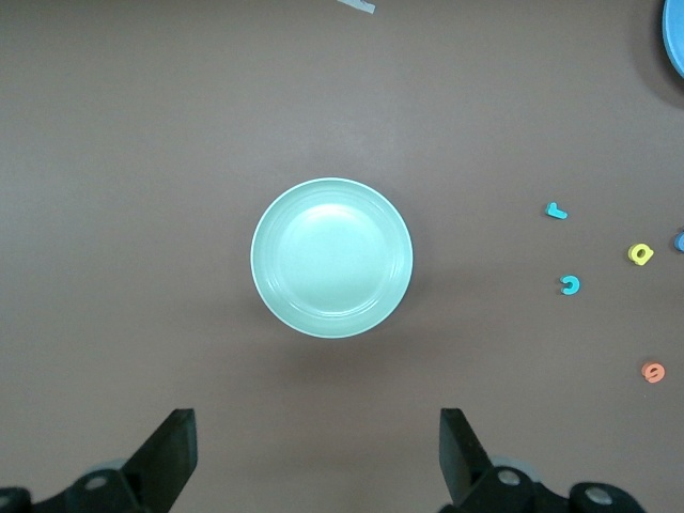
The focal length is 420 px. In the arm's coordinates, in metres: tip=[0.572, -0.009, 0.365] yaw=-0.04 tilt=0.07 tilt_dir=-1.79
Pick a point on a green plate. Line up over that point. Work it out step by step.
Green plate: at (331, 243)
Where the gripper would land: (340, 266)
Error right in the image ≈ -0.010 m
Error up in the image ≈ 0.031 m
Image right, in the arm's axes = (cos(yaw), sin(yaw)) = (cos(-0.04), sin(-0.04)) = (0.999, -0.040)
Image up, in the arm's axes = (-sin(yaw), cos(yaw)) = (0.040, 0.999)
Move = error right × image right + error up × image up = -0.010 × (0.999, -0.040) + 0.031 × (0.040, 0.999) = (-0.009, 0.031) m
Goal = tip + move = (0.572, -0.009) + (-0.009, 0.031) = (0.563, 0.022) m
Distance to move = √((-0.009)² + 0.031²) = 0.032 m
Lined up to begin with (within 0.02 m)? 0.032 ≥ 0.02, so no
